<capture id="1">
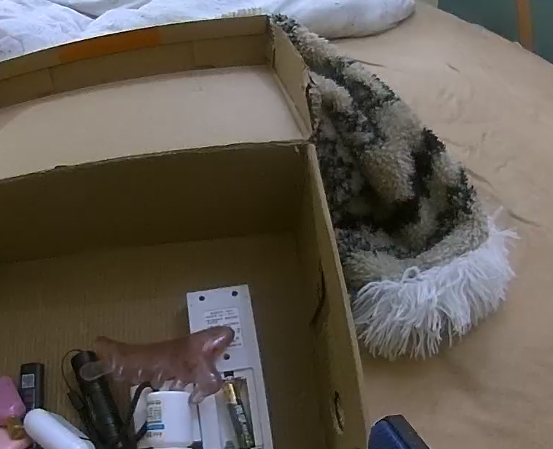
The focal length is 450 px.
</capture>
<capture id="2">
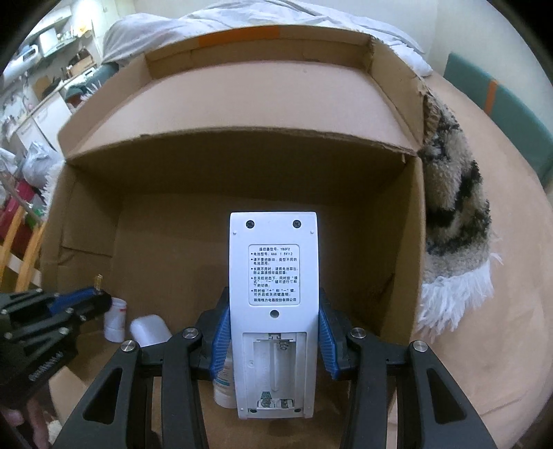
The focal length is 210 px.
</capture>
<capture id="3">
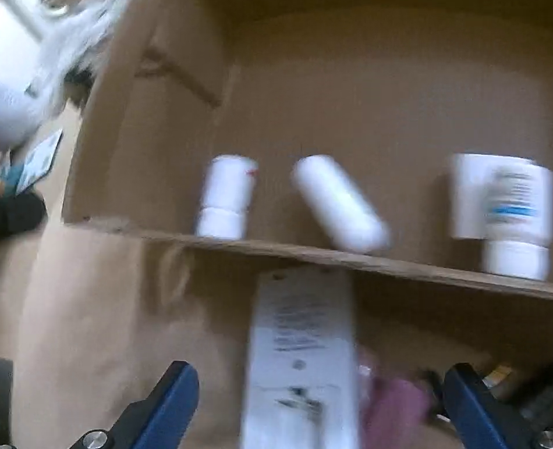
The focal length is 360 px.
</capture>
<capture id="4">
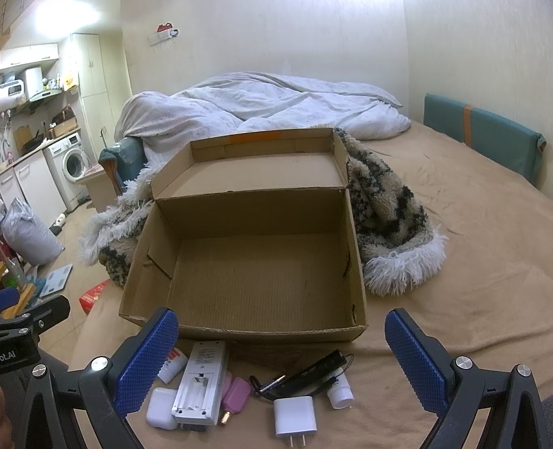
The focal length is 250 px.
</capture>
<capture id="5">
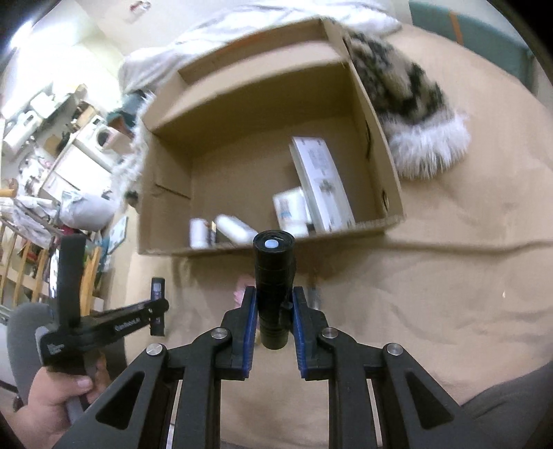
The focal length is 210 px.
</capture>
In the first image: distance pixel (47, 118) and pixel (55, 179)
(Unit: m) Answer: 0.101m
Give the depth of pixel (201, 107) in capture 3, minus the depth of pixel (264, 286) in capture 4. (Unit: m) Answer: -0.130m
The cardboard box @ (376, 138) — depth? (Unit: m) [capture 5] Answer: 0.158m
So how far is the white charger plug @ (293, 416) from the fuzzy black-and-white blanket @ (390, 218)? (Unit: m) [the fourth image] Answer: 0.320m
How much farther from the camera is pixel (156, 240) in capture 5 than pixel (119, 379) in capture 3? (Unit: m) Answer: 0.062m
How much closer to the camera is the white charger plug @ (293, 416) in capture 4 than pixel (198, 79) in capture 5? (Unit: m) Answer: 0.113m
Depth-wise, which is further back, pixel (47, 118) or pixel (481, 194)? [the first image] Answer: Pixel (481, 194)
